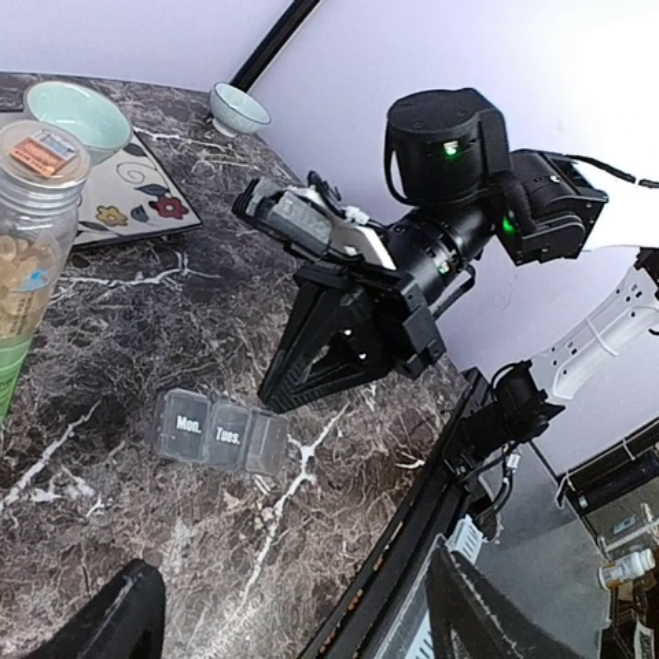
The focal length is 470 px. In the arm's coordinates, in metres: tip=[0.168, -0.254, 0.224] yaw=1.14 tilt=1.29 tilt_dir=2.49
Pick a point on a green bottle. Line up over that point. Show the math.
Green bottle: at (18, 212)
Spot straight below the gripper: (69, 639)
Offset right in the image ≈ -0.096 m
Offset up in the image ≈ 0.101 m
Image right, in the arm's axes = (cos(yaw), sin(yaw)) = (cos(1.14), sin(1.14)) = (0.418, 0.909)
Image up, in the arm's axes = (-sin(yaw), cos(yaw)) = (-0.909, 0.418)
Move = offset right · image right + offset up · image up = -0.096 · (0.418, 0.909) + 0.101 · (-0.909, 0.418) = (-0.132, -0.045) m
Target = tip + move = (0.168, -0.254) + (-0.132, -0.045) = (0.036, -0.299) m
Length of the move = √((-0.132)² + (-0.045)²) = 0.139 m
Lined up before the move (within 0.02 m)? 0.139 ≥ 0.02, so no
